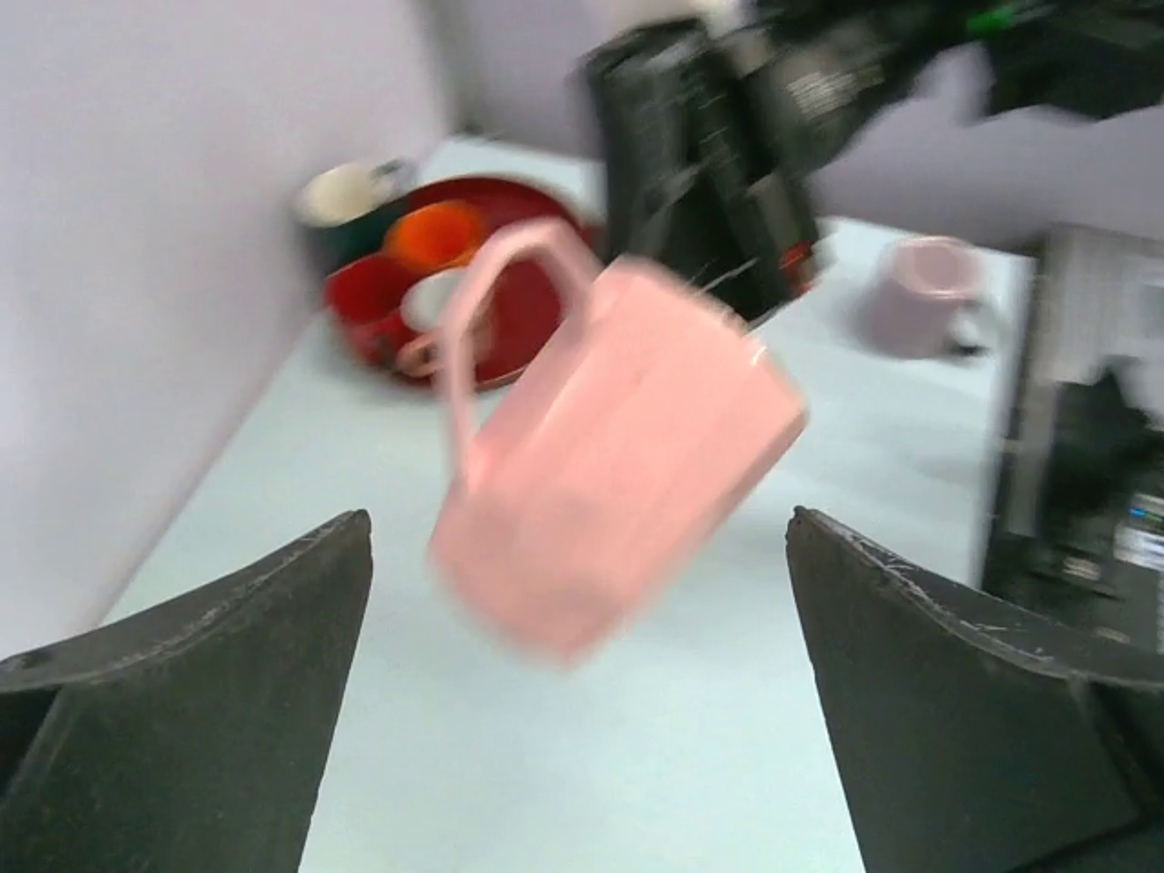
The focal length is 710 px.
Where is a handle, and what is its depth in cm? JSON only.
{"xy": [564, 255], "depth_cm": 20.3}
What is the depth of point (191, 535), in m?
0.670
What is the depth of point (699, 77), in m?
0.224
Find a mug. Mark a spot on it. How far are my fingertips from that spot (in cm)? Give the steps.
Where the fingertips would meet: at (579, 526), depth ≈ 14.9 cm
Mug: at (346, 210), depth ≈ 73.2 cm
Forward = object depth − fingertip depth = 73.2 − 14.9 = 58.3 cm
Right of the fingertips ≈ -24.8 cm
Down from the fingertips ≈ -25.8 cm
Distance = √(forward² + right² + down²) = √(58.3² + (-24.8)² + (-25.8)²) = 68.4 cm
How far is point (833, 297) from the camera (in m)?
0.740
